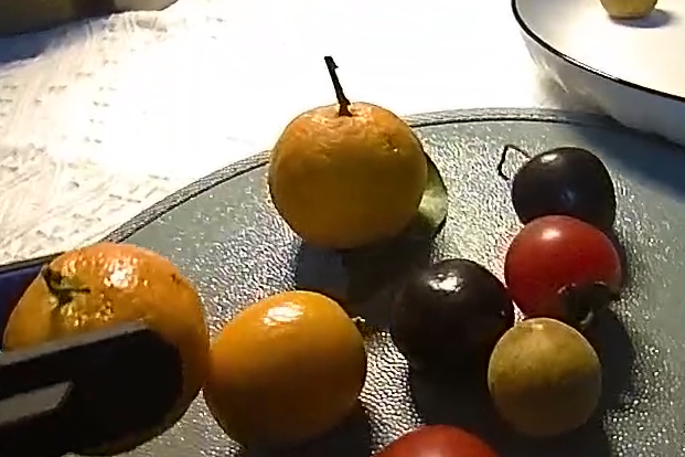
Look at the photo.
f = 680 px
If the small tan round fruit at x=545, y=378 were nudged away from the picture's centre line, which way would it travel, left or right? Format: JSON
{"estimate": "right"}

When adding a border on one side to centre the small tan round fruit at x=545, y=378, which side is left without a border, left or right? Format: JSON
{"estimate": "left"}

